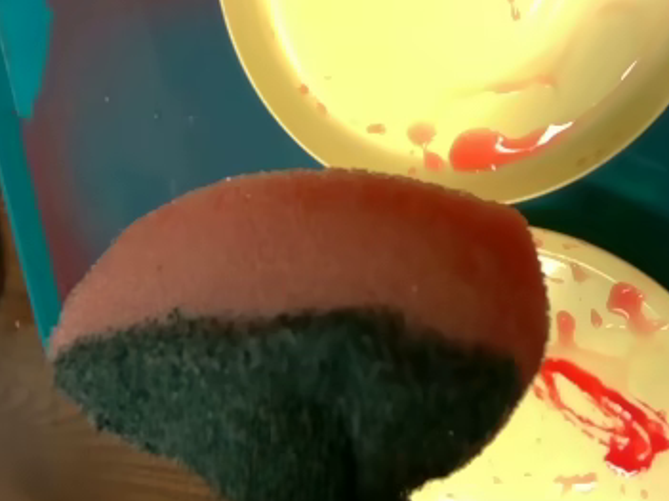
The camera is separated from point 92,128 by 356 mm.
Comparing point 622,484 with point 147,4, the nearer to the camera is point 622,484.
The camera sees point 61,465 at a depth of 501 mm.
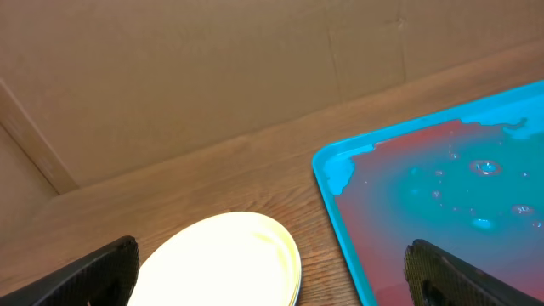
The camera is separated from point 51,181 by 667 mm.
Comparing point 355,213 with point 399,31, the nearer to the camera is point 355,213.
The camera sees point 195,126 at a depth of 627 mm.
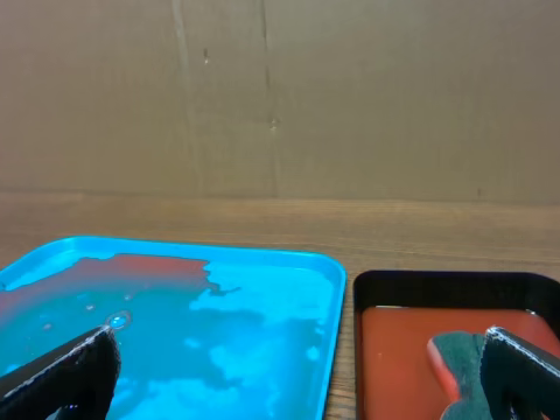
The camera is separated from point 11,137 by 758 mm.
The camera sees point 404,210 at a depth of 582 mm.
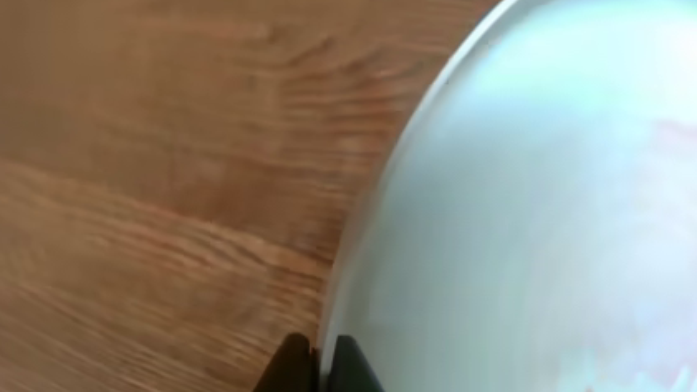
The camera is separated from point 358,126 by 301 mm.
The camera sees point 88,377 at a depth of 311 mm.
